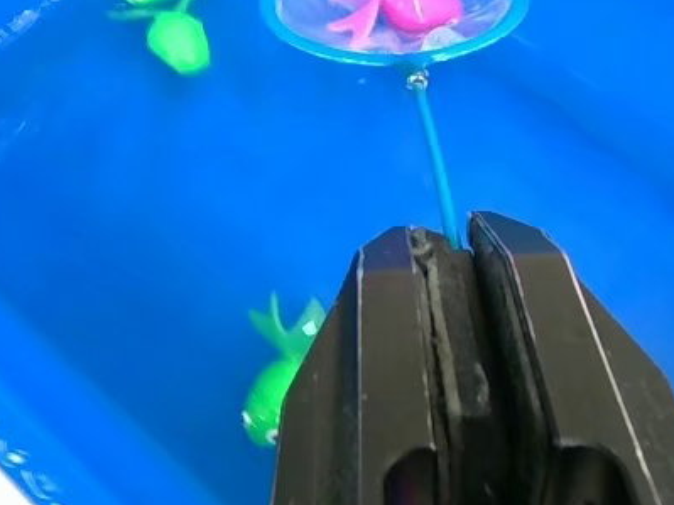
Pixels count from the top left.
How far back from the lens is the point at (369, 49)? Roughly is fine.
approx. 187 mm
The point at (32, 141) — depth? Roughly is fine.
approx. 222 mm
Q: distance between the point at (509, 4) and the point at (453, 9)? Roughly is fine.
approx. 17 mm
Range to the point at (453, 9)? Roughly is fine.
approx. 188 mm
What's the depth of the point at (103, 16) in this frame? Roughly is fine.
approx. 240 mm
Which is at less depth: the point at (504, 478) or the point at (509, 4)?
the point at (504, 478)
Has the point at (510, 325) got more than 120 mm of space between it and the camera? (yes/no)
no
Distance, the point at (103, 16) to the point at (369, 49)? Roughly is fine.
approx. 109 mm
